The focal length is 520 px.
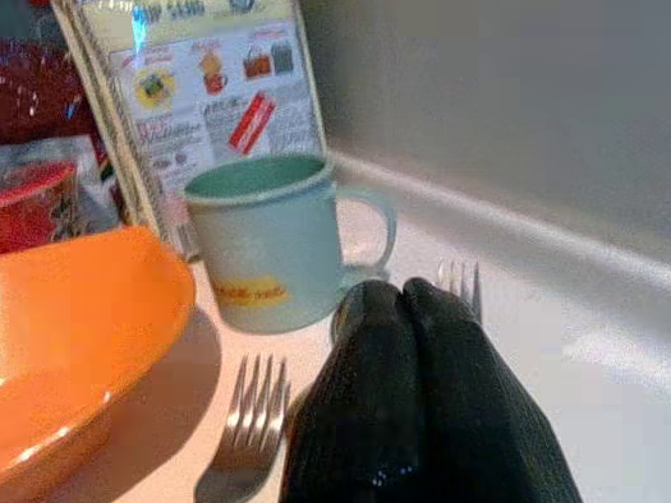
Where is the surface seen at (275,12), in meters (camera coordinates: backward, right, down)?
(-0.359, -0.041, -0.163)

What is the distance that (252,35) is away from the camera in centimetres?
35.6

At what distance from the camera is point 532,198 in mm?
278

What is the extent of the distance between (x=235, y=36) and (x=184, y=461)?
0.268 metres

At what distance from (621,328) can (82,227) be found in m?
0.326

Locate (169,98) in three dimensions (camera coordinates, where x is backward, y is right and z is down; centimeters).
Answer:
(-34.1, -10.6, -9.8)

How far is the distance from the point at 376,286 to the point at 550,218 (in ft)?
0.675

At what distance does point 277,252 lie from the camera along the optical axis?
0.262m

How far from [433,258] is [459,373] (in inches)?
10.49

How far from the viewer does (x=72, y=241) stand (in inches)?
11.53

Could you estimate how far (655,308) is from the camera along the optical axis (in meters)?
0.221

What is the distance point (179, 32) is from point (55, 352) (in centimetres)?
20.5

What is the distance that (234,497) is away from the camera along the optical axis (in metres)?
0.186

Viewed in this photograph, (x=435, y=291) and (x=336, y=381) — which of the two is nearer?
(x=336, y=381)

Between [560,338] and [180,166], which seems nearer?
[560,338]

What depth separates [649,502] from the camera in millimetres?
161

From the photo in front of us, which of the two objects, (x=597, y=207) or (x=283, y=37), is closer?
(x=597, y=207)

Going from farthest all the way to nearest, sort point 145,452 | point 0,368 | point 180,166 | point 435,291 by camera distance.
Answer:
point 180,166
point 0,368
point 145,452
point 435,291

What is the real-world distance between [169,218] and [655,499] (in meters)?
0.315

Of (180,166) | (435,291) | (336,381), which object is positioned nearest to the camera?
(336,381)

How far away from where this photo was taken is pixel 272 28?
36.2 centimetres

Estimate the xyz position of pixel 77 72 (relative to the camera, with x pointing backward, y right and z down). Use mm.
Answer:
(-389, -187, -130)

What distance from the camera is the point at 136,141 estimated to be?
1.122ft
